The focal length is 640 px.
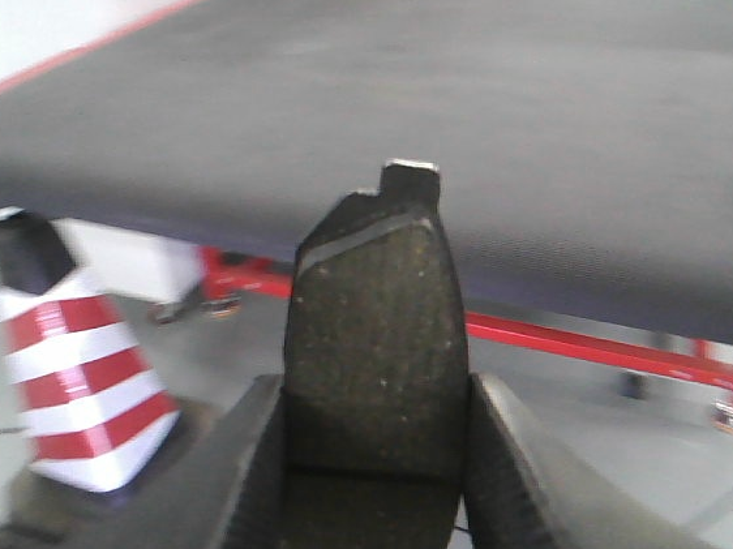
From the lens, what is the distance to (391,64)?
96.2cm

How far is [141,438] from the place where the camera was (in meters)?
1.31

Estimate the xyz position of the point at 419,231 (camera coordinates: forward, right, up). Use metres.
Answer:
(0.119, 0.010, 0.008)

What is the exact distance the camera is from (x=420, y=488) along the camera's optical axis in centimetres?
11.8

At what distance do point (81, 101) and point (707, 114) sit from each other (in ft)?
2.74

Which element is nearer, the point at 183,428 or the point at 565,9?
the point at 565,9

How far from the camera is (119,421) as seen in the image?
1248 mm

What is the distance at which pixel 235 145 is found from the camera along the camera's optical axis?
2.563ft

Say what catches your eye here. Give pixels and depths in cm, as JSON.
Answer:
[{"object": "conveyor", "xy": [416, 114], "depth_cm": 82.2}]

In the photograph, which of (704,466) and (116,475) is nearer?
(116,475)

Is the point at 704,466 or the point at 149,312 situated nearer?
the point at 704,466

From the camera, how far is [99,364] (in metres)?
1.19

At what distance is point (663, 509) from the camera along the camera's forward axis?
134.2 cm

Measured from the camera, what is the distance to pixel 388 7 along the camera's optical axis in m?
1.20

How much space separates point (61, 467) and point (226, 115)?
32.05 inches

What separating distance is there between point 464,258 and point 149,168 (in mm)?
392

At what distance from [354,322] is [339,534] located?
3.7 cm

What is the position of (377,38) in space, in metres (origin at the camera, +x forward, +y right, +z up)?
(1.060, 0.018, 0.392)
